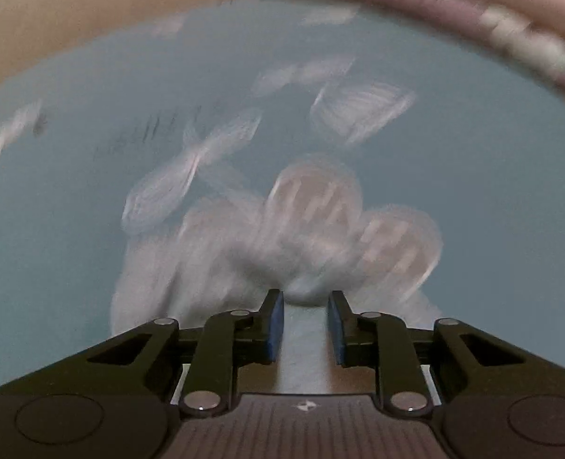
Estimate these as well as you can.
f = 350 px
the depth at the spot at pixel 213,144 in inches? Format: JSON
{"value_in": 11.2}
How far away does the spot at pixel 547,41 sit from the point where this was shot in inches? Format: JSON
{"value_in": 13.8}
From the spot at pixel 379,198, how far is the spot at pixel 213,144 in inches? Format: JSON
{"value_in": 5.7}
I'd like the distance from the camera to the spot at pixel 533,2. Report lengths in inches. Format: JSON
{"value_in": 13.3}
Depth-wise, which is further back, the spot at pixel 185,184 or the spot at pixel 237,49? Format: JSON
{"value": "spot at pixel 237,49"}
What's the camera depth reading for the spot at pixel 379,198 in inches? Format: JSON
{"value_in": 9.2}
